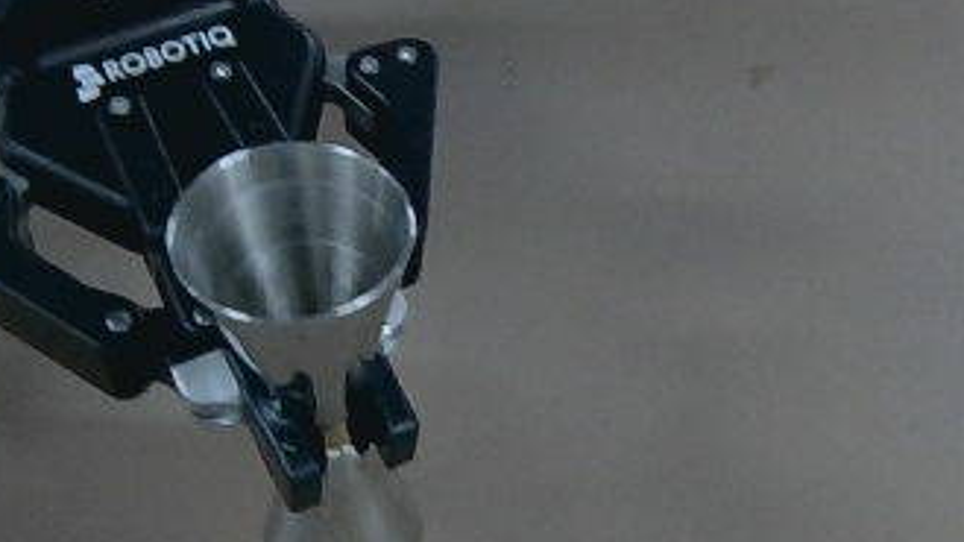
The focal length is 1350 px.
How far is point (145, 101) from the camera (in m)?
0.33
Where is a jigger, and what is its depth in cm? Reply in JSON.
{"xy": [291, 235], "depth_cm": 29.0}
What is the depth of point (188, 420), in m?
0.53
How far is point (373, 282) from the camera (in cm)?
28.5
